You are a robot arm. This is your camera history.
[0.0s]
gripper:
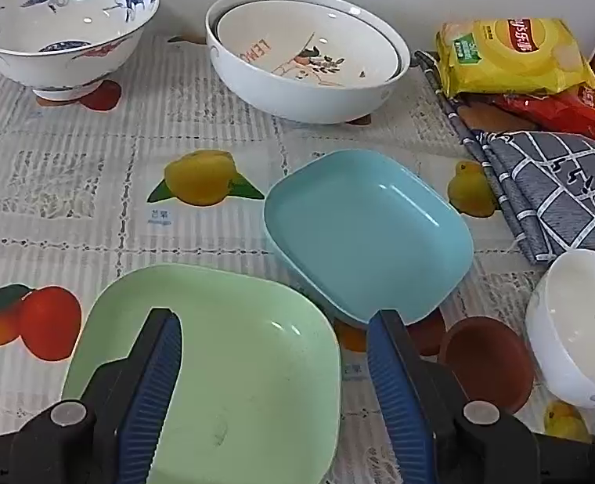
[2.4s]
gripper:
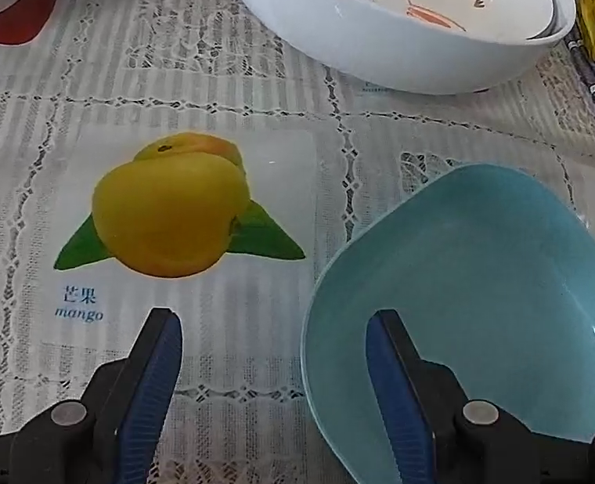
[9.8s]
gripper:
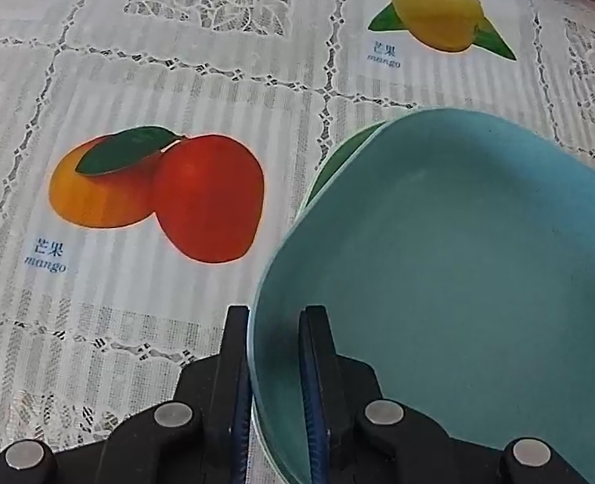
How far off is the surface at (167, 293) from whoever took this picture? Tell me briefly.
The camera is 0.163 m from the surface at (167, 293).
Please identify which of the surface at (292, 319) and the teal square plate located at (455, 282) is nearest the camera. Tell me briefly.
That's the surface at (292, 319).
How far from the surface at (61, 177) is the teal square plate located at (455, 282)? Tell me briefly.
I get 0.150 m.
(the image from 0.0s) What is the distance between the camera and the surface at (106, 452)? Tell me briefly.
The surface at (106, 452) sits about 0.068 m away.
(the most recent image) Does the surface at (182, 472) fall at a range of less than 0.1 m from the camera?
yes
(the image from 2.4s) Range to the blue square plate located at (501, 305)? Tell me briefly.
Depth: 0.182 m.
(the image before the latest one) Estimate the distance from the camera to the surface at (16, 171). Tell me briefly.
The surface at (16, 171) sits about 0.163 m away.
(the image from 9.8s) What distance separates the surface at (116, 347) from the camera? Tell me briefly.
About 0.153 m.
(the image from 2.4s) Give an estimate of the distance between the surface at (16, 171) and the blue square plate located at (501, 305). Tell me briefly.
About 0.199 m.
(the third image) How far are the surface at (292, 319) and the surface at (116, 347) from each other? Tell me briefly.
About 0.068 m.
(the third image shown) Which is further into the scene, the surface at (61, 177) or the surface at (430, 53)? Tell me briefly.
The surface at (430, 53) lies farther out.
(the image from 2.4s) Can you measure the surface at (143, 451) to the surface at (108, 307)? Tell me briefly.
About 0.089 m apart.
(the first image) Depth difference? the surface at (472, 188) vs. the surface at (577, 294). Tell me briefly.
It's 0.095 m deeper.
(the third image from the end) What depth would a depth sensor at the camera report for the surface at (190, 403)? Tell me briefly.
Close to 0.254 m.
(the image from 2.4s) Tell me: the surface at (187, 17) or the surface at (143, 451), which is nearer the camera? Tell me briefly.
That would be the surface at (143, 451).
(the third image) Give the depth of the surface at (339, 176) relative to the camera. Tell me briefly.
About 0.140 m.
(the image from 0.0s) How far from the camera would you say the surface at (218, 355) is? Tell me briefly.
Close to 0.274 m.
